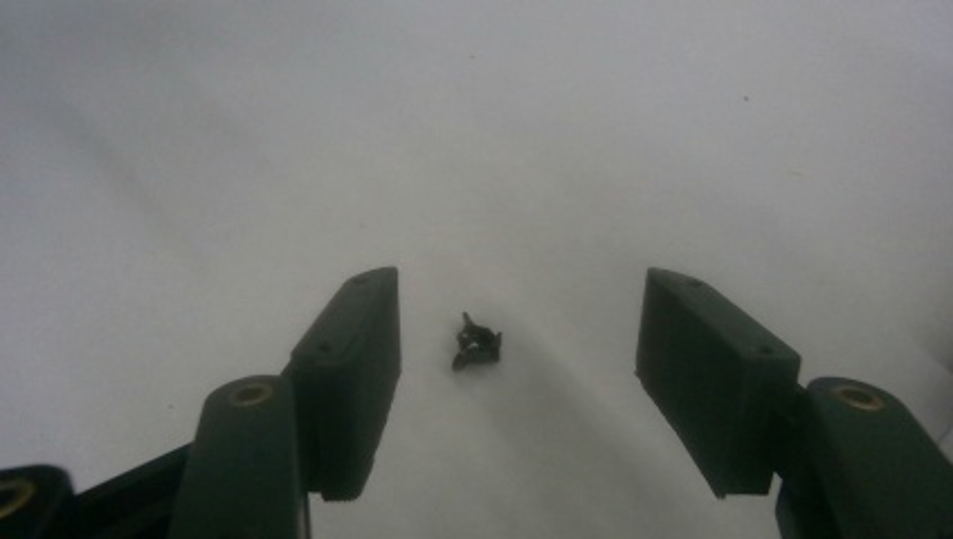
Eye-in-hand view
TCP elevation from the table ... 3 centimeters
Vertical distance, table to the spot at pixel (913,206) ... 0 centimeters
